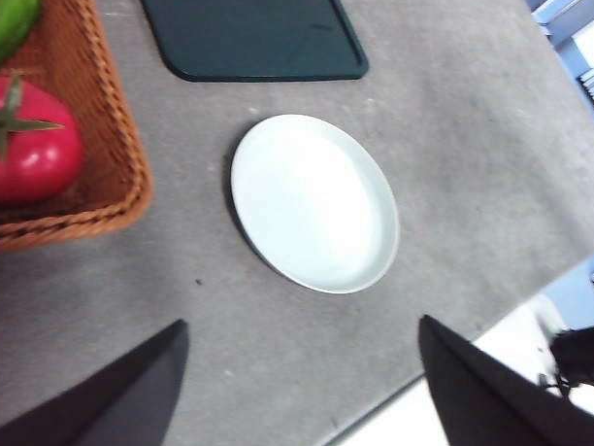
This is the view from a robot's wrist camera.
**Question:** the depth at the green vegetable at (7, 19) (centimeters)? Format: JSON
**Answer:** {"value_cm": 31.3}

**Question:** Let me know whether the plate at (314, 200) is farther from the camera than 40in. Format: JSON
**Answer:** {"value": false}

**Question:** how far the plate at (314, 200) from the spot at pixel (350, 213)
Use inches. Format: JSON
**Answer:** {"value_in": 1.7}

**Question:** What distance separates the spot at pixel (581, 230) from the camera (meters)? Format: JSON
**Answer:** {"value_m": 0.697}

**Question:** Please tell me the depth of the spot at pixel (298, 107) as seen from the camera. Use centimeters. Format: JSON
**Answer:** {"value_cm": 48.4}

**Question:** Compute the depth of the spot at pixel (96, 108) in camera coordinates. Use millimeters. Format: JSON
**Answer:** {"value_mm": 314}

